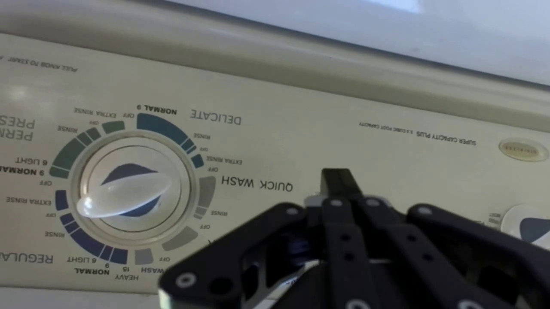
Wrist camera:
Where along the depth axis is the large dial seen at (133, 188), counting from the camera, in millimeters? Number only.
165
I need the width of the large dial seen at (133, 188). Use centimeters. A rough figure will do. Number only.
9
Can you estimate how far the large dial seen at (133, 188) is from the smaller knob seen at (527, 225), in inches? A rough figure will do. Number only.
11
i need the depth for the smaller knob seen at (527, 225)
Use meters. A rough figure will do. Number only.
0.24
